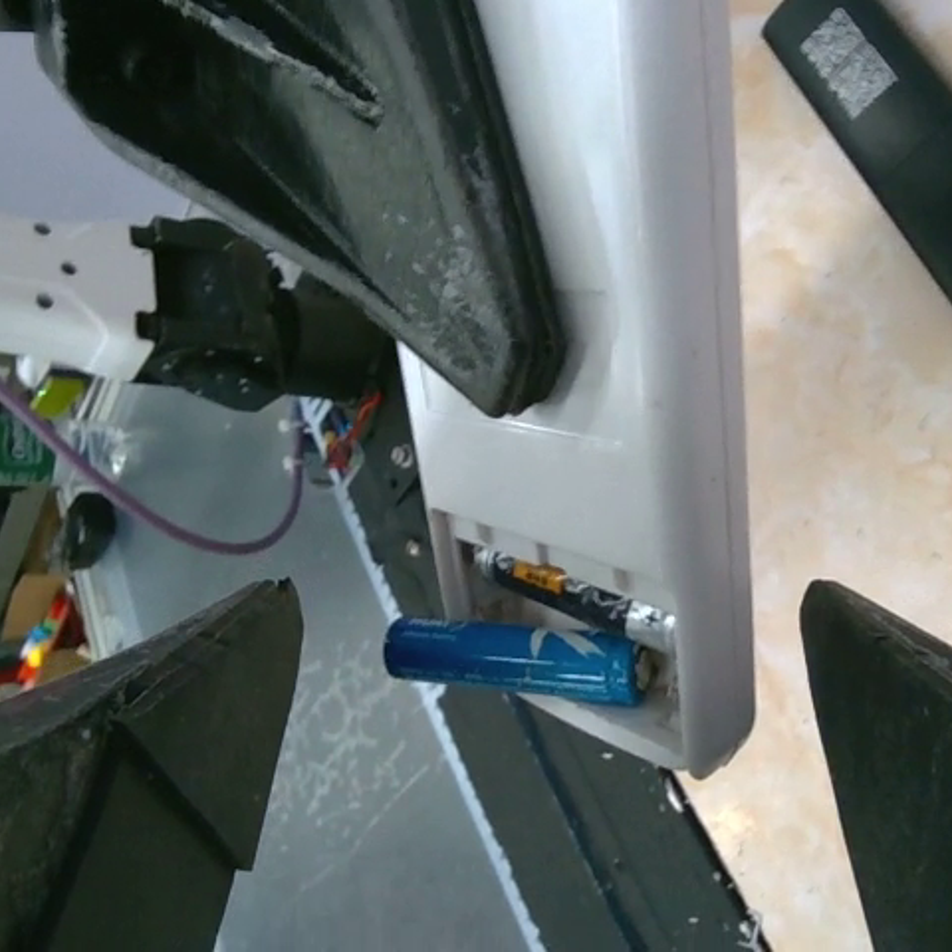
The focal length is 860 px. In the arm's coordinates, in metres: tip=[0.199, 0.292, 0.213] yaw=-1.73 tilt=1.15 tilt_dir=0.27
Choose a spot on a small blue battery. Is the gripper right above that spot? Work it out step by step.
Small blue battery: at (582, 665)
Going straight down, the gripper lands at: (544, 599)
Offset right in the image ≈ 0.022 m
Offset up in the image ≈ -0.009 m
Image right, in the arm's axes = (cos(yaw), sin(yaw)) = (cos(-1.73), sin(-1.73)) = (-0.159, -0.987)
Image up, in the arm's axes = (-sin(yaw), cos(yaw)) = (0.987, -0.159)
Move = offset right * image right + offset up * image up = 0.022 * (-0.159, -0.987) + (-0.009) * (0.987, -0.159) = (-0.012, -0.020) m
Target = tip + move = (0.199, 0.292) + (-0.012, -0.020) = (0.187, 0.272) m
Length of the move = sqrt((-0.012)^2 + (-0.020)^2) = 0.023 m
Lined up (within 0.02 m)? 0.023 >= 0.02, so no
